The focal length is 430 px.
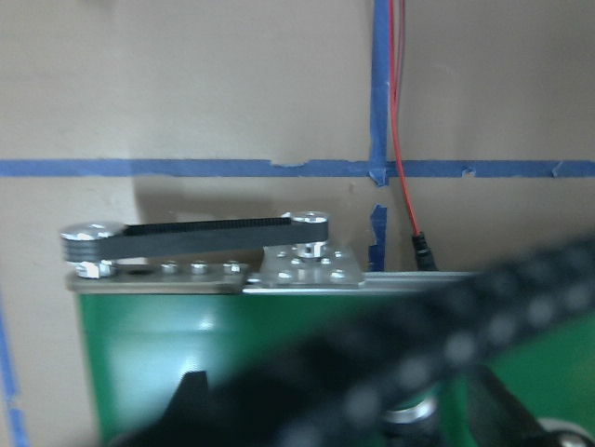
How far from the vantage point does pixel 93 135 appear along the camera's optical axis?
0.802 feet

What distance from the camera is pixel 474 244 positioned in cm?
26.2

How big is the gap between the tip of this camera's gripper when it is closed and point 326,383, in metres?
0.014

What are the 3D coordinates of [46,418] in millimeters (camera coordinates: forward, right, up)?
(288, -170, -129)

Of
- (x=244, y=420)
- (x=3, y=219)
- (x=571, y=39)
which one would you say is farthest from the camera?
(x=3, y=219)

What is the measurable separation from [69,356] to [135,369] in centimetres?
10.4

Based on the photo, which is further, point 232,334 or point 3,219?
point 3,219

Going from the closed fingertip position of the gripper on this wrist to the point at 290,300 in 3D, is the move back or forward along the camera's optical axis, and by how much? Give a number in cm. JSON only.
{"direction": "forward", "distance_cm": 3.4}

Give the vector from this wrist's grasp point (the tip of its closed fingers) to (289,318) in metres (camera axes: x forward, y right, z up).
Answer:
(0.037, -0.017, 0.015)

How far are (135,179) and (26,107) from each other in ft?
0.230

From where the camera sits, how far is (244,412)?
0.138 m

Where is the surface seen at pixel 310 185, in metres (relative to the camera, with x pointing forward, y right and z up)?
(0.253, 0.006, 0.023)

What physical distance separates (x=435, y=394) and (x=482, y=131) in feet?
0.477

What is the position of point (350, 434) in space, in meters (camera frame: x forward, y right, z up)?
(0.141, 0.016, -0.068)

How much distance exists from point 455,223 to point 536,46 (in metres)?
0.107

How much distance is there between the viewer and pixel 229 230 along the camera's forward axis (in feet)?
0.676

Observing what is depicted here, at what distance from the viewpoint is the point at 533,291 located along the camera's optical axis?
190mm

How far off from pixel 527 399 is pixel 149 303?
0.607 feet

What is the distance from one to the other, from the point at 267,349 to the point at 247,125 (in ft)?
0.404

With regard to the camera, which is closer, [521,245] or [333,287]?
[333,287]

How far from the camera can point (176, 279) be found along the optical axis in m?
0.195

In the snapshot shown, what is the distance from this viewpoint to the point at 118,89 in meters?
0.239

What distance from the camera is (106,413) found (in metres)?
0.209

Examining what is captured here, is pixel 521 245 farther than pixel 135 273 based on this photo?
Yes

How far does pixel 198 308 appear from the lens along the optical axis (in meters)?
0.195

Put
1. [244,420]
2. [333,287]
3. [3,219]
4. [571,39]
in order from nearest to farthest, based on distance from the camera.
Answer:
[244,420] < [333,287] < [571,39] < [3,219]

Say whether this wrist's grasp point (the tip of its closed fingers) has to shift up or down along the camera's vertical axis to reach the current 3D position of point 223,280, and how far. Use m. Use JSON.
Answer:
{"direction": "up", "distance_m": 0.032}
